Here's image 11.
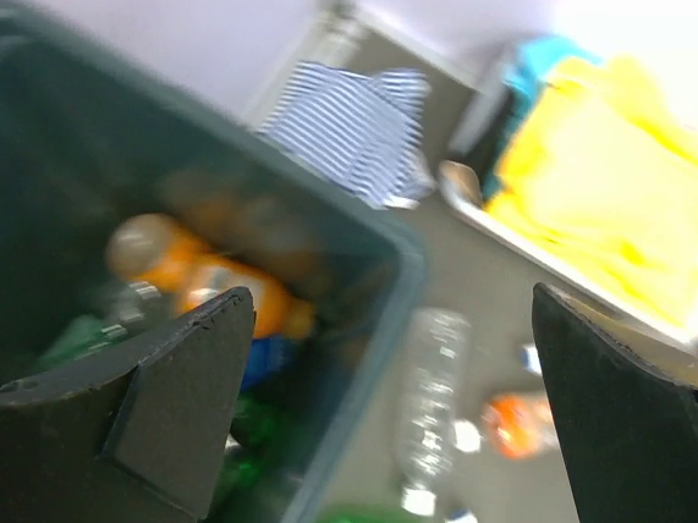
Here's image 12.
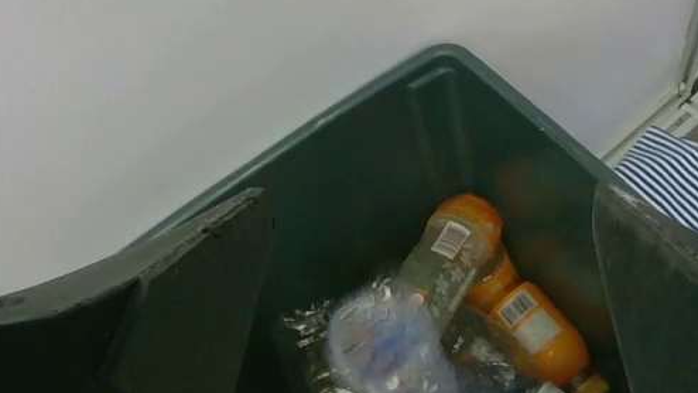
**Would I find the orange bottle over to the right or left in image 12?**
Right.

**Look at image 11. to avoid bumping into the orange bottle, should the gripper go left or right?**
Right.

